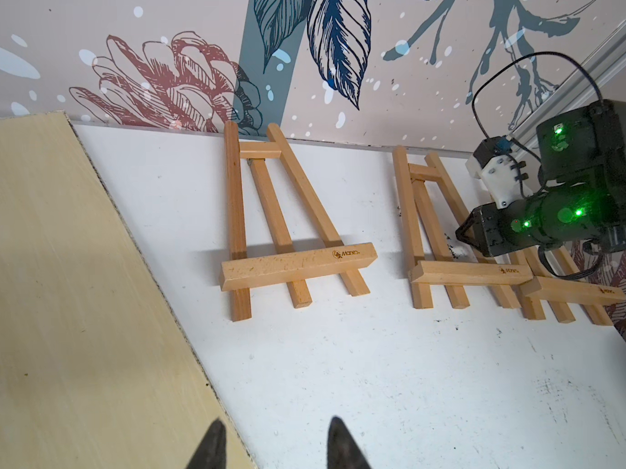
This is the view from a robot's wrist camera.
> So if I just push forward from here, do I pass within 3.2 centimetres of the collapsed wooden easel located at (290, 266)?
no
> Determine whether the rectangular plywood board located at (29, 403) is within 30 centimetres of the end-effector fingertips.
yes
> The collapsed wooden easel located at (290, 266): still ahead of the fingertips after they advance 50 centimetres in the direction they face?
no
